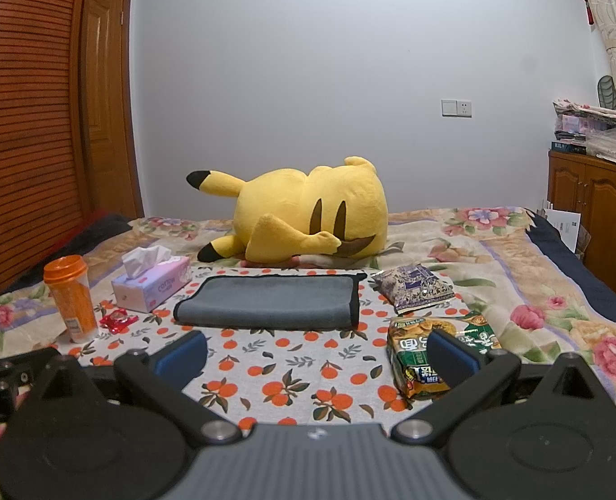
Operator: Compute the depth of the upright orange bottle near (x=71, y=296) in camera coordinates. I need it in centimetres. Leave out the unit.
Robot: 42.7
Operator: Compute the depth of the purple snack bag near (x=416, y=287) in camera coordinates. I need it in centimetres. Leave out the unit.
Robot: 54.4
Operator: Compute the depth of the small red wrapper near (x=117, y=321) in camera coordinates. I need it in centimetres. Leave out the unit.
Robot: 50.5
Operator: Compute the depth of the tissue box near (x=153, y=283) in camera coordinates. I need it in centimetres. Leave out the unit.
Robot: 56.6
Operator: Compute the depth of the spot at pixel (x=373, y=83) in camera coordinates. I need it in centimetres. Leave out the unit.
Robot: 161.0
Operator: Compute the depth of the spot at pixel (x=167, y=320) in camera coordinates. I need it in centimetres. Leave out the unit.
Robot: 53.0
